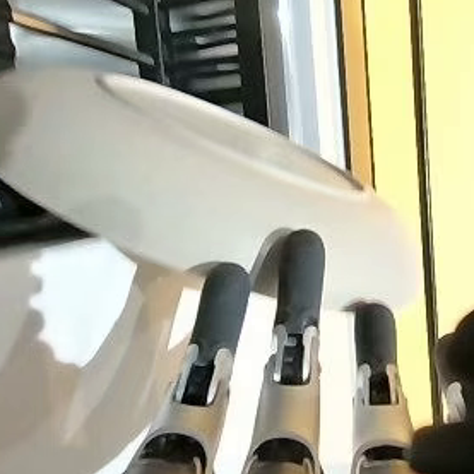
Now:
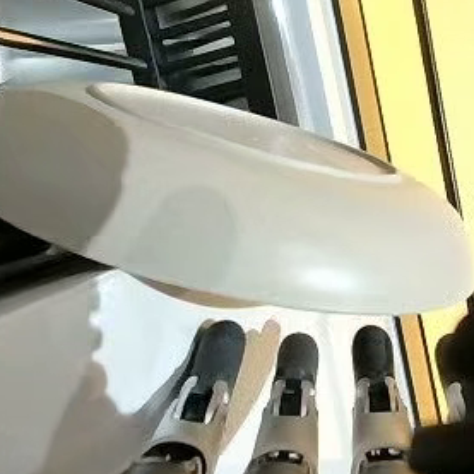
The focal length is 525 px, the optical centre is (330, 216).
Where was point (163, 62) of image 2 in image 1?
[169, 60]
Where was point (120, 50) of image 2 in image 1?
[131, 45]
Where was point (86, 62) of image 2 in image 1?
[98, 52]
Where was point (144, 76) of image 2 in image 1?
[150, 71]
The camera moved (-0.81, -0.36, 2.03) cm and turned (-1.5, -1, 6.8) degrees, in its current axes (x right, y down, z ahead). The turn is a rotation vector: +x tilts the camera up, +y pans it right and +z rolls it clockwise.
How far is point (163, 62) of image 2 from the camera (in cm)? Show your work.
Match in image 1: (169, 60)
Lens distortion: small
Without the rotation = (169, 60) rotated by (1.5, 1, -6.8) degrees = (160, 66)
Disparity in y = 66 - 62 = 4 px, too small to triangulate
Depth by eye ~ 31.8 cm
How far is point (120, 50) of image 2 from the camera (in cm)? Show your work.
Match in image 1: (131, 45)
Lens distortion: small
Without the rotation = (131, 45) rotated by (1.5, 1, -6.8) degrees = (120, 55)
Disparity in y = 55 - 50 = 5 px, too small to triangulate
Depth by eye ~ 29.7 cm
